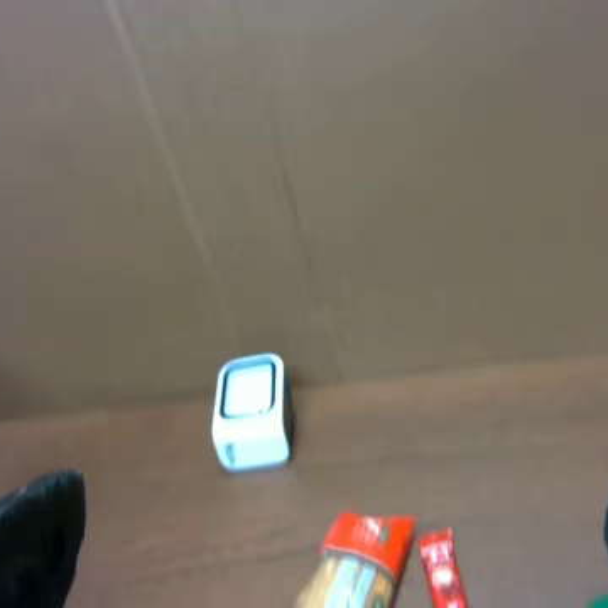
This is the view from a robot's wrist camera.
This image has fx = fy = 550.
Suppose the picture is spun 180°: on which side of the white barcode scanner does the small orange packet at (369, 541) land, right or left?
left
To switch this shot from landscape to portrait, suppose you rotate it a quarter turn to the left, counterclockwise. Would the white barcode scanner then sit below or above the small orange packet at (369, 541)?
below
